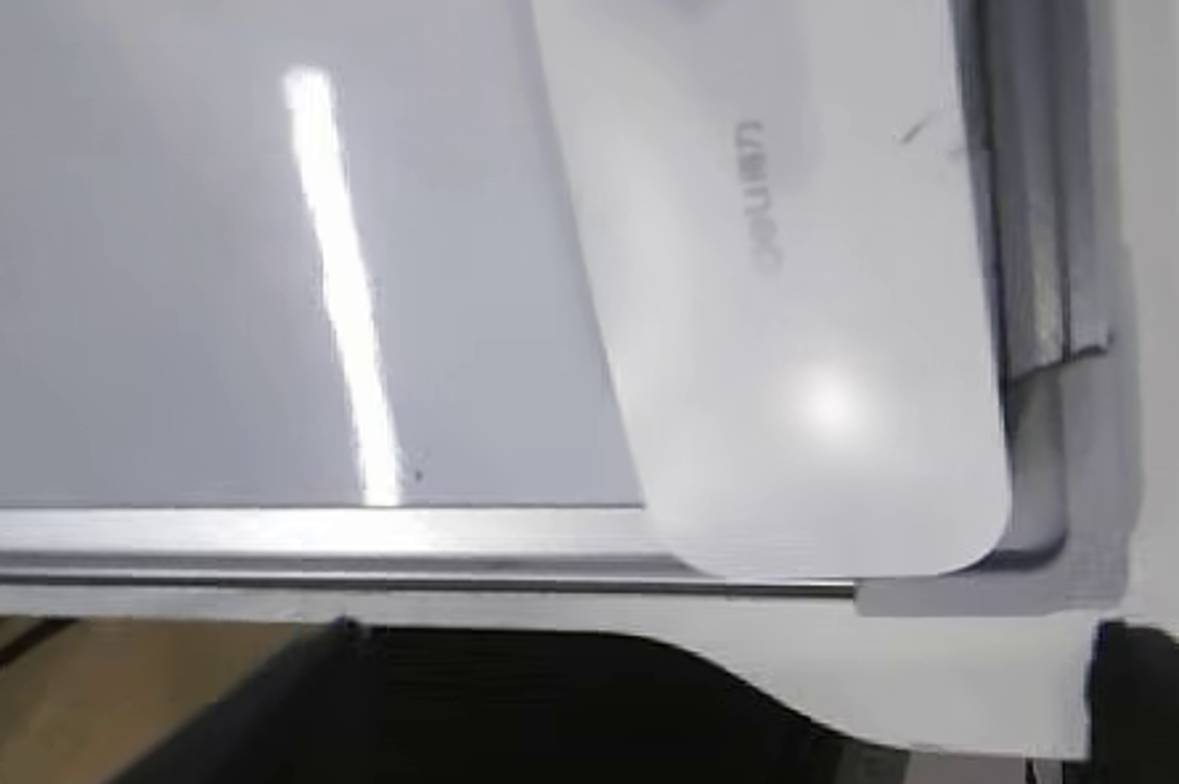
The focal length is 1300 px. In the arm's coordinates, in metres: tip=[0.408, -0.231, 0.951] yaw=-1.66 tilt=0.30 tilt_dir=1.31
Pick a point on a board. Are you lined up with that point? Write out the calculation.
Board: at (197, 252)
Where the gripper would land: (877, 404)
Error right in the image ≈ -0.144 m
Error up in the image ≈ 0.006 m
Image right, in the arm's axes = (cos(yaw), sin(yaw)) = (cos(-1.66), sin(-1.66)) = (-0.089, -0.996)
Image up, in the arm's axes = (-sin(yaw), cos(yaw)) = (0.996, -0.089)
Move = error right · image right + error up · image up = -0.144 · (-0.089, -0.996) + 0.006 · (0.996, -0.089) = (0.019, 0.143) m
Goal = tip + move = (0.408, -0.231) + (0.019, 0.143) = (0.427, -0.088) m
Length of the move = √(0.019² + 0.143²) = 0.144 m
Lined up (within 0.02 m)? 0.144 ≥ 0.02, so no
